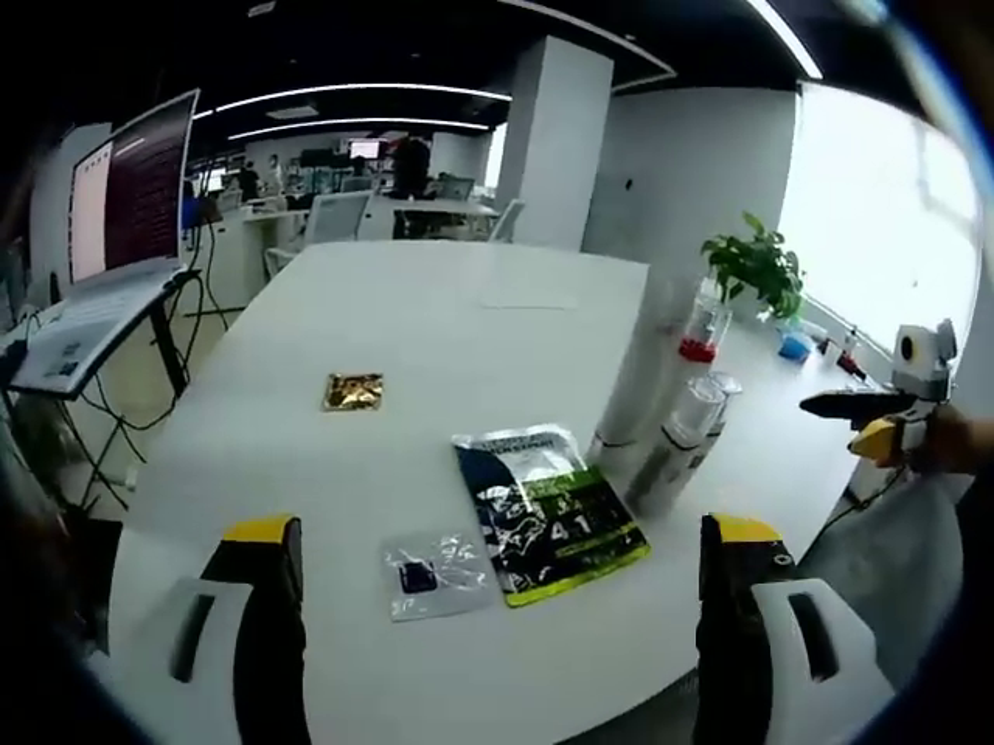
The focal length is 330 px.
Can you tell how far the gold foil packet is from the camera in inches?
about 12.7 inches
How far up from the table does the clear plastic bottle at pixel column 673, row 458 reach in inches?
about 4.7 inches
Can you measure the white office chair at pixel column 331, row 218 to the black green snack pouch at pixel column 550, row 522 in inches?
about 70.3 inches
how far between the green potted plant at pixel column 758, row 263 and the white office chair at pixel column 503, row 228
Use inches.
about 61.2 inches
